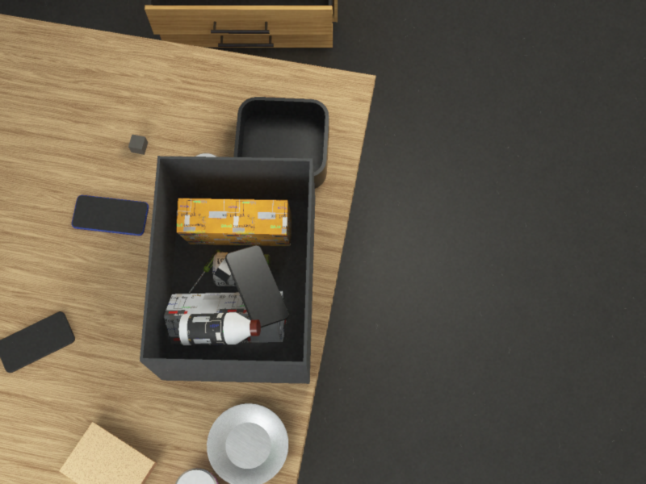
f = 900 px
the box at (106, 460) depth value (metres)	1.76
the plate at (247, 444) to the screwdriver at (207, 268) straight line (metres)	0.37
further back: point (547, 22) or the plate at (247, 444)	point (547, 22)
